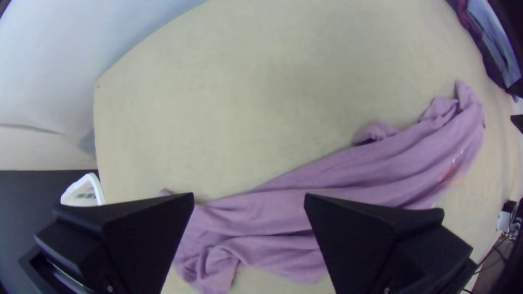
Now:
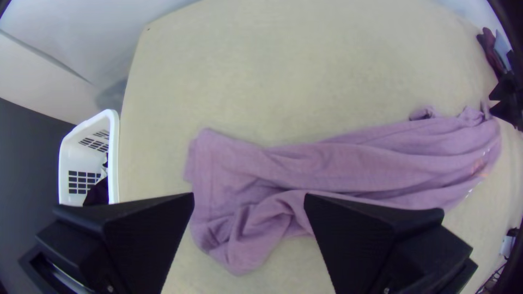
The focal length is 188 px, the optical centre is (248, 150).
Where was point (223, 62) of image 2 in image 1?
[160, 124]
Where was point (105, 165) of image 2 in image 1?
hidden
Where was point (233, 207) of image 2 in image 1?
[199, 249]
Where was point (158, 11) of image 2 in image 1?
[101, 67]
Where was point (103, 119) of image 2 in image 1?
[87, 183]
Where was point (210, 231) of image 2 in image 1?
[187, 268]
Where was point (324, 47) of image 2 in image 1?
[247, 86]
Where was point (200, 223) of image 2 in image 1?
[179, 263]
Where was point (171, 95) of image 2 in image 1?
[130, 160]
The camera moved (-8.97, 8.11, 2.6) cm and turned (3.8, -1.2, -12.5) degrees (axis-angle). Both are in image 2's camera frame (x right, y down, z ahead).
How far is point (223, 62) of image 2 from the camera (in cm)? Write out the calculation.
Same point in image 1: (160, 124)
Lens distortion: too large to triangulate
Estimated depth ≈ 26.4 cm
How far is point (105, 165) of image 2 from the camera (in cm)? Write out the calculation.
Same point in image 1: hidden, so can't triangulate
Estimated depth ≈ 47.9 cm
